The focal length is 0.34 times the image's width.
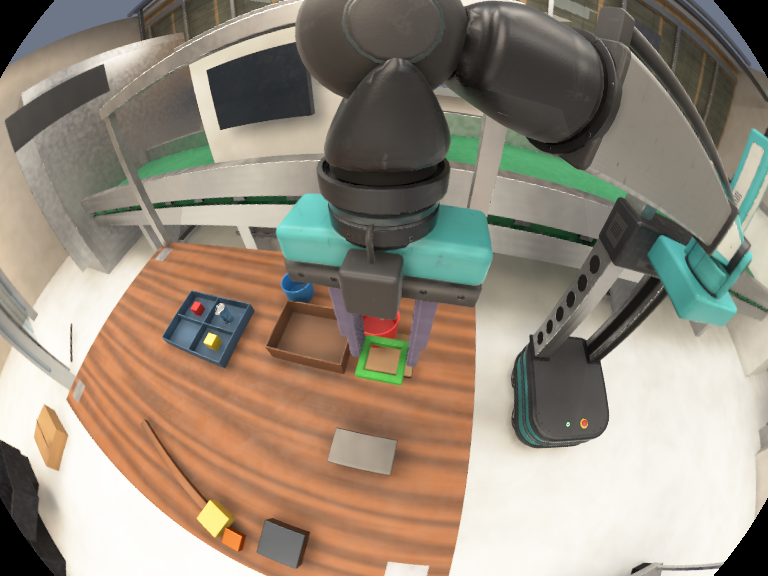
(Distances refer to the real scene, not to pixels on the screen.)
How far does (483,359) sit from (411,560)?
1.25 metres

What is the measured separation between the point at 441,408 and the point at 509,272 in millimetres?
1664

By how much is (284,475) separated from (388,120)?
0.50m

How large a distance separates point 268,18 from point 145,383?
2.649 ft

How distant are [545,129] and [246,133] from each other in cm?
154.0

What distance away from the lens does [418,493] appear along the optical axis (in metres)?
0.34

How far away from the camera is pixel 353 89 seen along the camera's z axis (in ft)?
0.27

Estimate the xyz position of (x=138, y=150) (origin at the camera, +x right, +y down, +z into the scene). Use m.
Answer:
(-3.089, -1.730, 1.952)

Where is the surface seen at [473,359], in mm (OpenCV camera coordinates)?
(180, 144, 497)

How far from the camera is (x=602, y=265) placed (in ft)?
2.13

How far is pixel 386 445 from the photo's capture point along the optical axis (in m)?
0.36

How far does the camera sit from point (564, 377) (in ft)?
3.30

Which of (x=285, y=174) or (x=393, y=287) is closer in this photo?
(x=393, y=287)

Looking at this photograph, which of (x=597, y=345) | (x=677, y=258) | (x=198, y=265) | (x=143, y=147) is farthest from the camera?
(x=143, y=147)

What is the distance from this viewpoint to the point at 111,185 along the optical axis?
1.72 metres

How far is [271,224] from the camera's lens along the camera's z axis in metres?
1.29

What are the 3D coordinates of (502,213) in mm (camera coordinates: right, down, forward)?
(467, -294, 941)

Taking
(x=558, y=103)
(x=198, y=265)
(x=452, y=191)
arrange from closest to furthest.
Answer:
(x=558, y=103) < (x=198, y=265) < (x=452, y=191)

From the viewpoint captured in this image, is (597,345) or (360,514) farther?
(597,345)

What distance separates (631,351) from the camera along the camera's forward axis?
51.55 inches

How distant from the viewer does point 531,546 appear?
0.67m

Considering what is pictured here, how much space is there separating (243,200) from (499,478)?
192.9 cm

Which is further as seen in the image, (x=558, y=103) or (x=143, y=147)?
(x=143, y=147)
